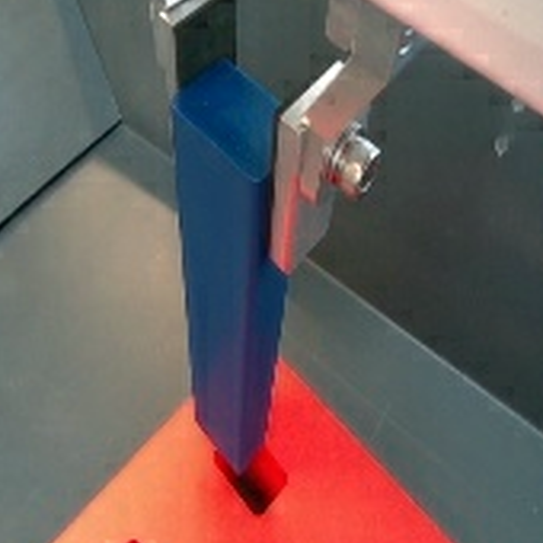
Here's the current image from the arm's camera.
Depth to the spot at (384, 400), please. [millimetres] Return JSON. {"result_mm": 340}
Who's farther from the camera here, the spot at (276, 135) or the spot at (432, 107)? Return JSON. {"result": "spot at (432, 107)"}
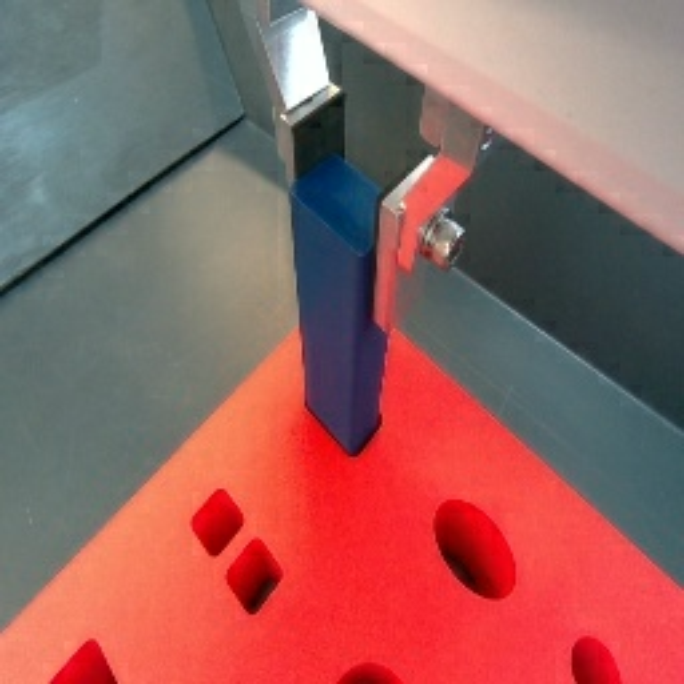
Depth to the spot at (271, 639), please. [millimetres] Return JSON. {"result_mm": 163}
Who's farther from the camera here, the spot at (356, 410) or the spot at (54, 346)? Return JSON. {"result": "spot at (54, 346)"}
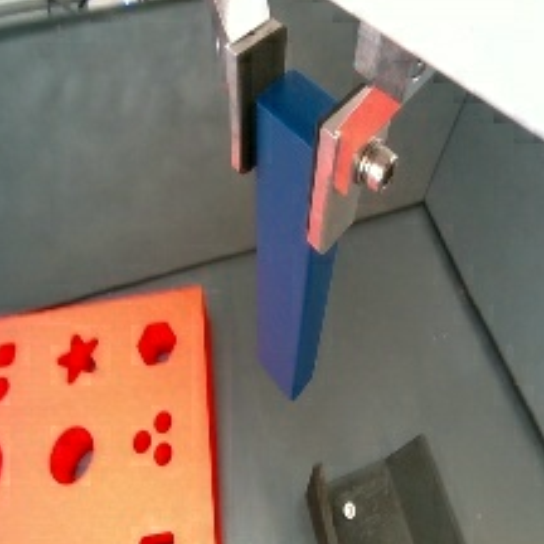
Depth to the spot at (164, 280), please. [millimetres] Return JSON. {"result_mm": 448}
Who's farther from the camera here, the spot at (260, 474) or the spot at (482, 260)? Return JSON. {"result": "spot at (482, 260)"}
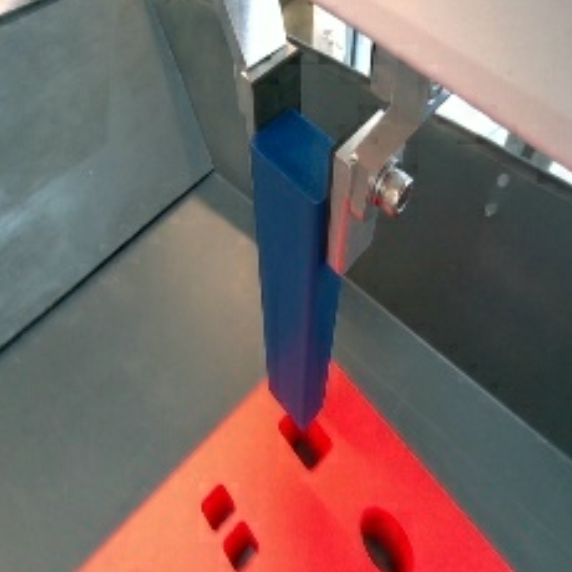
Depth to the spot at (202, 70), please. [millimetres] Return JSON. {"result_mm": 455}
Who's farther from the camera here, the spot at (481, 26) or the spot at (145, 217)? Return JSON. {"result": "spot at (145, 217)"}
